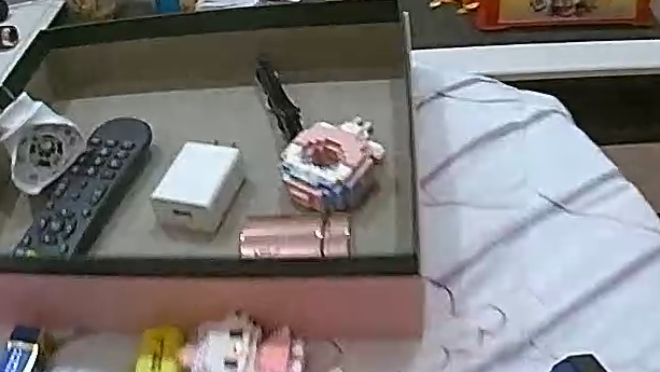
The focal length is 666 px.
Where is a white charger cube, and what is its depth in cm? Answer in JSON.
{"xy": [198, 188], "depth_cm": 37.5}
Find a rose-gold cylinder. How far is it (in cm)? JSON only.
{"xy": [295, 237], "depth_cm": 30.5}
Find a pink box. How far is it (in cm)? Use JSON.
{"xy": [165, 301], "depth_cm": 31.3}
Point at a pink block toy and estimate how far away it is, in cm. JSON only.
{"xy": [235, 351], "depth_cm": 29.5}
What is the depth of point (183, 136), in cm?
45.0
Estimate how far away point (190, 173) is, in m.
0.385
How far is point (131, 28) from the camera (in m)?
0.482
